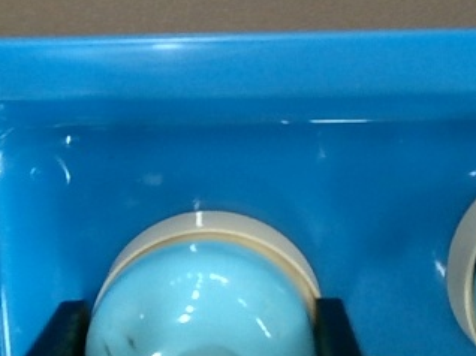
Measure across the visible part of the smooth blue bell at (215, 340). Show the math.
True span ≈ 5.2 cm
Edge pixels: (87, 340), (313, 340)
Span in the image = 313 − 87 = 226 px
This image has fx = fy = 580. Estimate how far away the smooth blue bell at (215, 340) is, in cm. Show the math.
Distance from the camera = focal length × true span / span in the image = 580 × 5.2 / 226 = 13.3 cm
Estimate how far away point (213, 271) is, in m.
0.132
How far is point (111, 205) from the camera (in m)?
0.163
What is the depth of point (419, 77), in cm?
12.9
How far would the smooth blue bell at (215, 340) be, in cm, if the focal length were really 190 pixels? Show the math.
Distance from the camera = focal length × true span / span in the image = 190 × 5.2 / 226 = 4.4 cm
